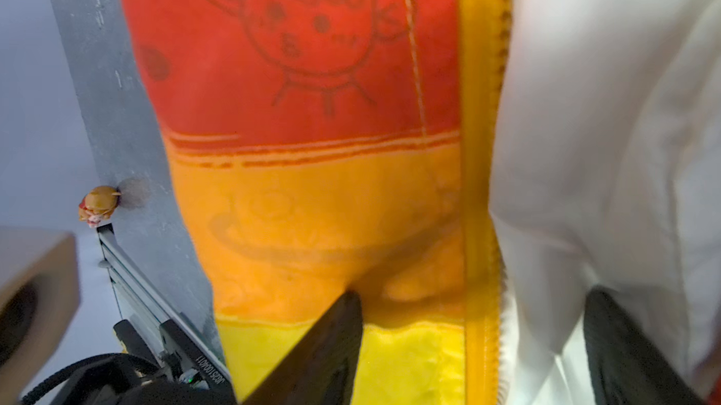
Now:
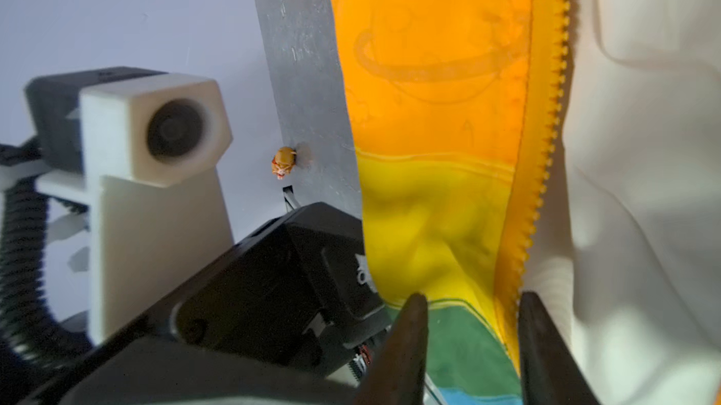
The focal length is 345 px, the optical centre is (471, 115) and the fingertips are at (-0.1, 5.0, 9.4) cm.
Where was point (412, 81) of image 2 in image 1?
[303, 263]
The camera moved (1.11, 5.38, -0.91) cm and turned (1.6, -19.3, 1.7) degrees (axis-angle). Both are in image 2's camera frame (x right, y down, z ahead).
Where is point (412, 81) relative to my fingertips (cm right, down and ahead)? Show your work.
In image 1: (303, 263)
Lens distortion: small
Corrected for the turn = (303, 263) rotated by (-1.6, 19.3, -1.7) degrees = (434, 263)
Disparity in y = 263 − 81 = 182 px
Pixels from centre = 263 − 115 = 148 px
Depth = (focal length × move down − pixels from centre × move ahead) ÷ disparity = (345 × 5.38 − 148 × (-0.91)) ÷ 182 = (1856.1 − (-134.68)) ÷ 182 = 1990.78 ÷ 182 = 10.9 cm
Right of the camera = (x − centre x) × depth ÷ focal length = (412 − 471) × 10.9 ÷ 345 = -1.9 cm
Down from the camera = (y − centre y) × depth ÷ focal length = (81 − 115) × 10.9 ÷ 345 = -1.1 cm
Offset = (right, down, depth) − fingertips = (-1.9, -1.1, 10.9) − (-0.1, 5.0, 9.4) = (-1.8, -6.1, 1.5) cm
Between the fingers? no
